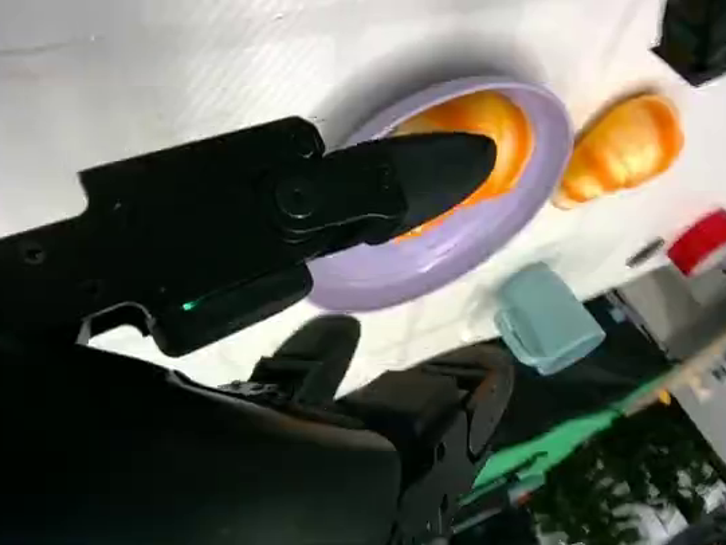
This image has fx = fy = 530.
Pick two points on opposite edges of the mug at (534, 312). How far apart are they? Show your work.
Real size ~ 11.4 cm
Opposite edges: (507, 279), (574, 361)
Size in pixels = sqrt((574 - 507)**2 + (361 - 279)**2) = 106 px
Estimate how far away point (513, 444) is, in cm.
95.3
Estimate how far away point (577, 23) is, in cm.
28.4
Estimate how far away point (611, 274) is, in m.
0.701
